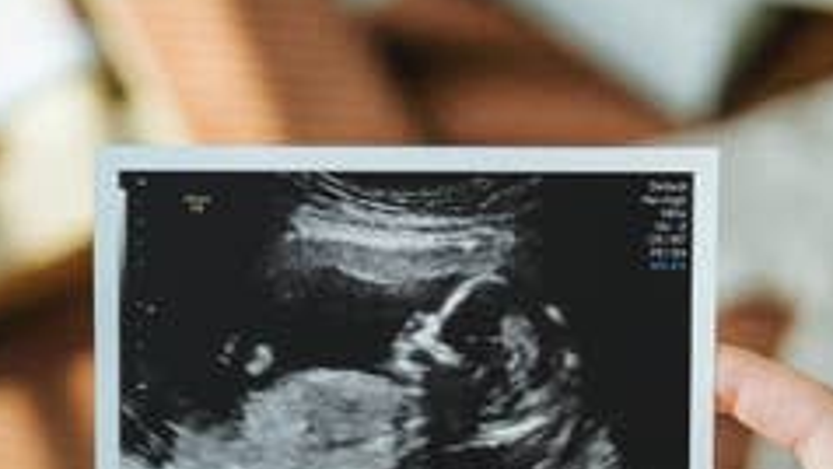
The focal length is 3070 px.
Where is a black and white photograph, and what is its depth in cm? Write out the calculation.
Location: (400, 365)
Edge pixels: (99, 379), (708, 344)
Span in pixels = √((708 - 99)² + (379 - 344)²) = 610 px
Real span ≈ 15.3 cm
Distance = focal length · real span / span in pixels = 3070 · 15.3 / 610 = 77.0 cm
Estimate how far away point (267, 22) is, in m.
1.101
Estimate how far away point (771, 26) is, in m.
1.116
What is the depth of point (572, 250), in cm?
76.7
